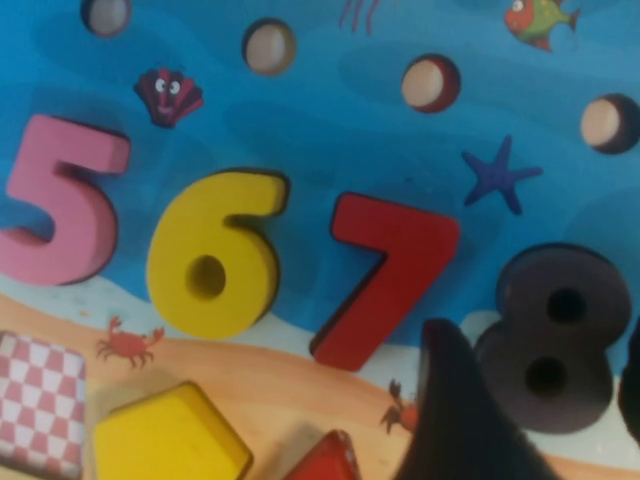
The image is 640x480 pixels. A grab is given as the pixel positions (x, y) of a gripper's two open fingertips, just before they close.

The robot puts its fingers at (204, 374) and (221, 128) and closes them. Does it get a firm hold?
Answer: Yes

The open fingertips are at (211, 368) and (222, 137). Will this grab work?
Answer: Yes

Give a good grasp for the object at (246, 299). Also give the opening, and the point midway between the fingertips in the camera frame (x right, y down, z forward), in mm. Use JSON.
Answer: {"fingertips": [[210, 112], [226, 394]], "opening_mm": 65, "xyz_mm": [-21, 2, 139]}

